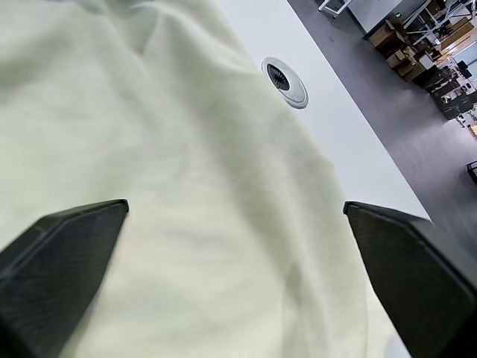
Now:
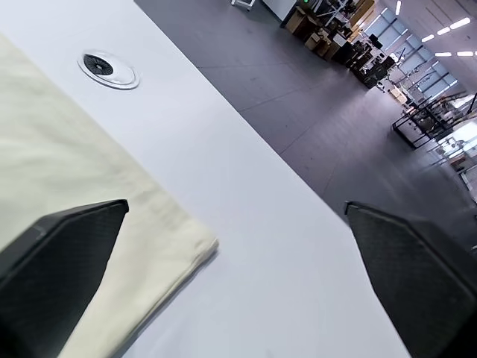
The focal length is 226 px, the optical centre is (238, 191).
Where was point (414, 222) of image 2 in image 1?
on the gripper
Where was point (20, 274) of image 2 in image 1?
on the gripper
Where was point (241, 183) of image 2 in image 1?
hidden
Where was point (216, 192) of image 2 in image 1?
hidden
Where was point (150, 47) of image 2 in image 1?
[311, 60]
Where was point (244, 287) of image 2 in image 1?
out of view
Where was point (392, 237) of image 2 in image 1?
on the gripper
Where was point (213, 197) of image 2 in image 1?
hidden
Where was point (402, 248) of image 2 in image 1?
on the gripper
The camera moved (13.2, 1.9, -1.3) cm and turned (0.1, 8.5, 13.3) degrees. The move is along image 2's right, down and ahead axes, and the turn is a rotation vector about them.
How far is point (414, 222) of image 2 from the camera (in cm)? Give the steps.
In image 1: it moves with the camera, so can't triangulate
Depth ≈ 6.4 cm
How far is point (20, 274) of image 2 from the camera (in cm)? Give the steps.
In image 1: it moves with the camera, so can't triangulate
Depth ≈ 4.8 cm
